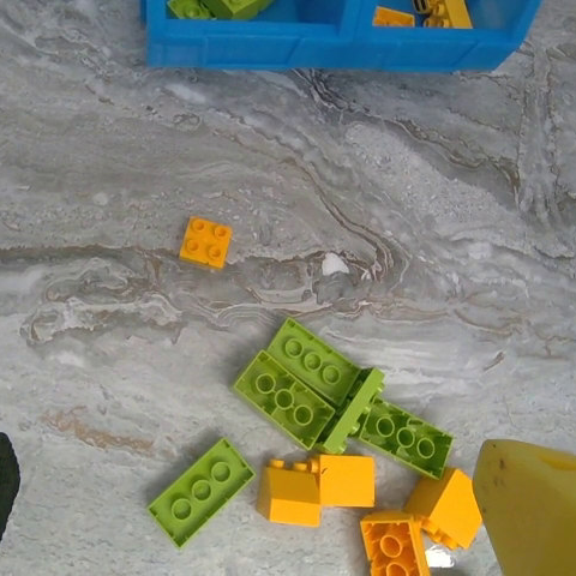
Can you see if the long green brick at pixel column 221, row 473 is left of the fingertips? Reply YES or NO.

YES

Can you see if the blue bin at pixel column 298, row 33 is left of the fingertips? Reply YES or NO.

NO

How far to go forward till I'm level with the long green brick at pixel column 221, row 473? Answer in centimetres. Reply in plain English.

Ignoring sideways offset, the long green brick at pixel column 221, row 473 is ahead of the fingertips along the tool axis by 15 centimetres.

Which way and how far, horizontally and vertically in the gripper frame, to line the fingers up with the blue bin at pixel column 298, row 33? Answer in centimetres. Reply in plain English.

The in-plane displacement from the gripper axis to the blue bin at pixel column 298, row 33 amounts to 4 centimetres to the right and 9 centimetres up.

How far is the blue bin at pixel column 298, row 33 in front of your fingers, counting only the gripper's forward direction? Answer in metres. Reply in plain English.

The forward distance from the fingertips along the approach axis to the blue bin at pixel column 298, row 33 is 0.32 metres.

